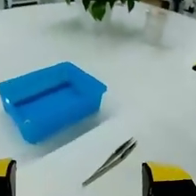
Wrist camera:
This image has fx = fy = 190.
Between the spot at pixel (21,40) and the tweezers at pixel (109,162), the one that comes first in depth is the tweezers at pixel (109,162).
Between the tweezers at pixel (109,162) and the spot at pixel (47,15), the distance is 0.82 m.
Seen from the camera, the spot at pixel (12,19) lies at a depth of 0.75 m.
Of the two, the spot at pixel (47,15) and the spot at pixel (36,176), the one nearest the camera is the spot at pixel (36,176).
